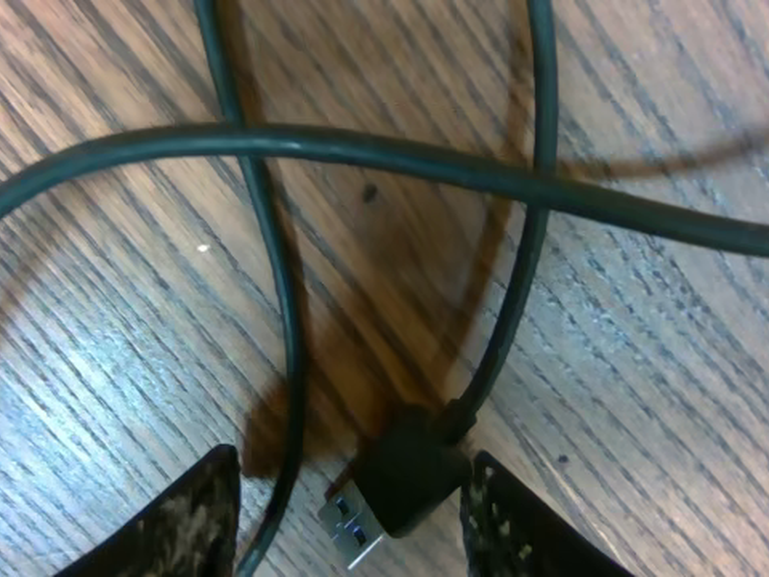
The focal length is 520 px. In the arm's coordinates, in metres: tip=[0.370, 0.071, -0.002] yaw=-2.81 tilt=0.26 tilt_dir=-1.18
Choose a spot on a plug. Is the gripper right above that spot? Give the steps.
Plug: pixel (412, 470)
Where the gripper would land: (350, 474)
Offset right in the picture ≈ 0.011 m
Offset up in the picture ≈ 0.004 m
Picture right, in the arm's axes = (cos(yaw), sin(yaw)) = (cos(-2.81), sin(-2.81)) = (-0.946, -0.326)
Picture up, in the arm's axes = (-sin(yaw), cos(yaw)) = (0.326, -0.946)
Move = offset right × picture right + offset up × picture up = 0.011 × (-0.946, -0.326) + 0.004 × (0.326, -0.946) = (-0.009, -0.007) m
Target = tip + move = (0.370, 0.071) + (-0.009, -0.007) = (0.361, 0.064) m
Length of the move = √((-0.009)² + (-0.007)²) = 0.011 m
Lined up (within 0.02 m)? 0.011 < 0.02, so yes
